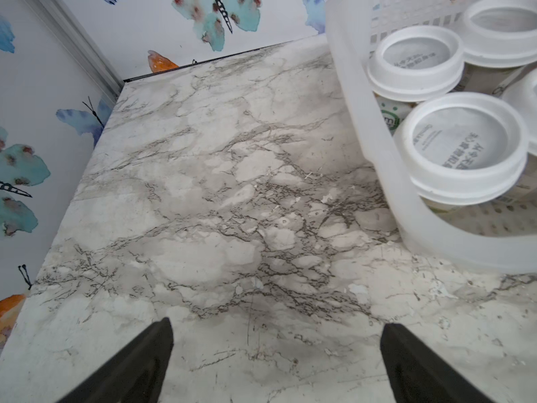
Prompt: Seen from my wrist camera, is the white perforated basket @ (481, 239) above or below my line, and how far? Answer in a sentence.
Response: In the end effector frame, the vertical misalignment between the approach axis and the white perforated basket @ (481, 239) is 3.5 centimetres up.

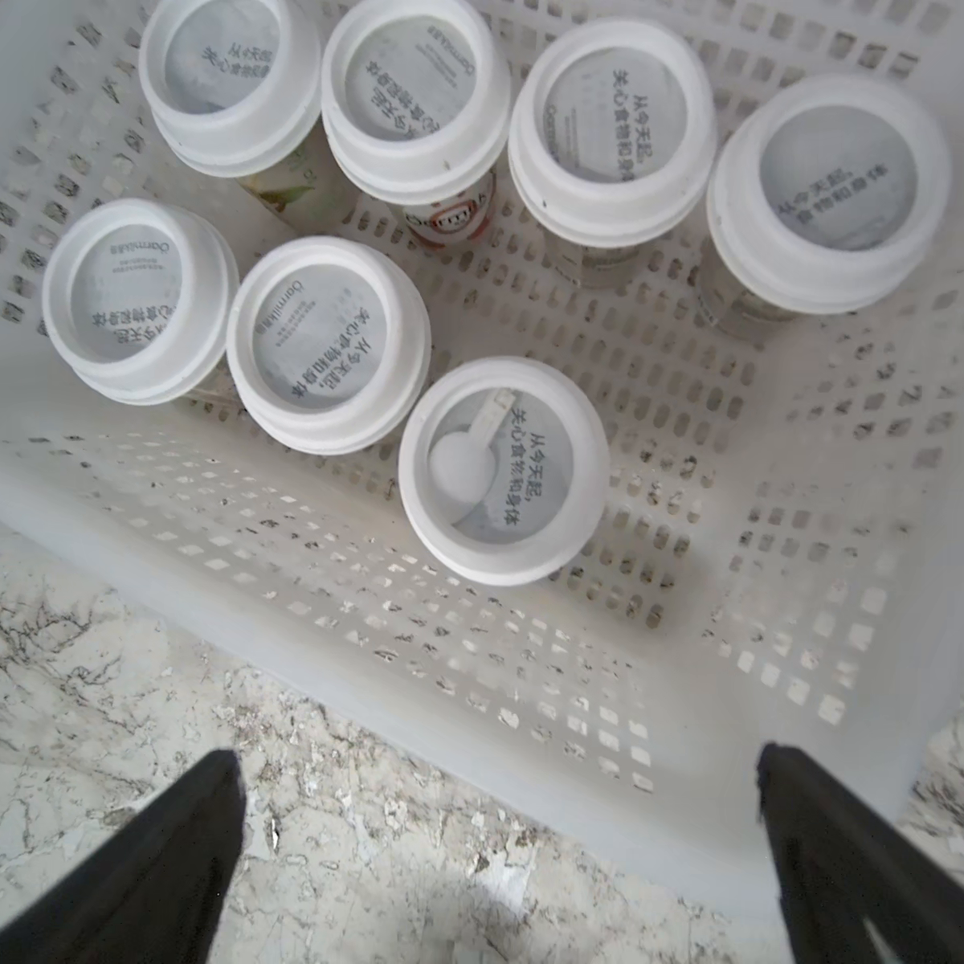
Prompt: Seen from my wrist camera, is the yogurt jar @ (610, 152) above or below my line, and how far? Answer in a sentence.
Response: In the end effector frame, the vertical misalignment between the approach axis and the yogurt jar @ (610, 152) is 9.8 centimetres up.

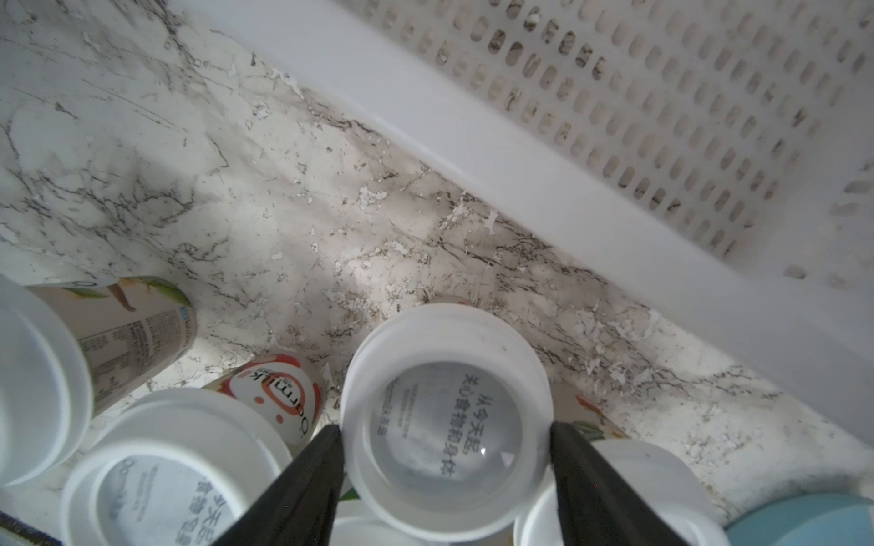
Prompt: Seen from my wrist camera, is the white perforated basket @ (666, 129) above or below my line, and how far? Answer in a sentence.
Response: In the end effector frame, the vertical misalignment between the approach axis and the white perforated basket is 7.9 centimetres up.

